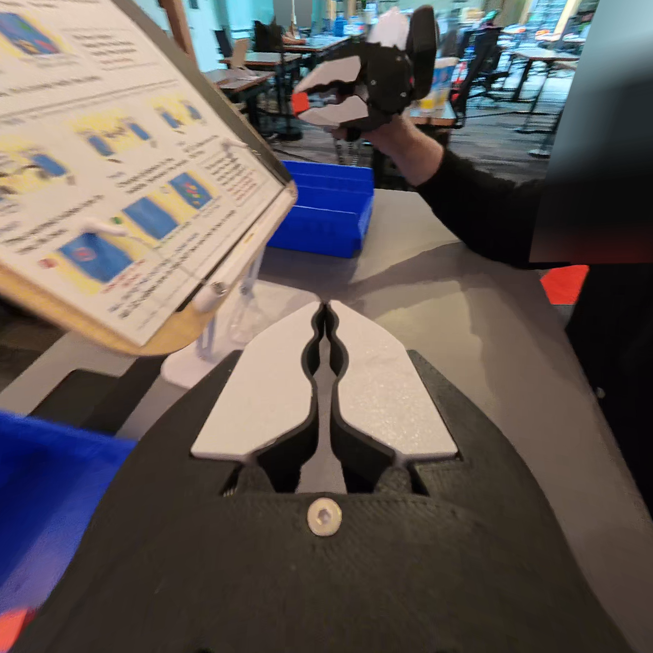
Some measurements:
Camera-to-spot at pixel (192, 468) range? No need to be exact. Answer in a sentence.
The spot at pixel (192, 468) appears at a camera distance of 6 cm.
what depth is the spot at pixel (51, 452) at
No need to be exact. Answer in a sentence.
From the lens, the spot at pixel (51, 452) is about 29 cm away.
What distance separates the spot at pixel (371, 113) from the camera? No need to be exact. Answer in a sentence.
The spot at pixel (371, 113) is at a depth of 37 cm.
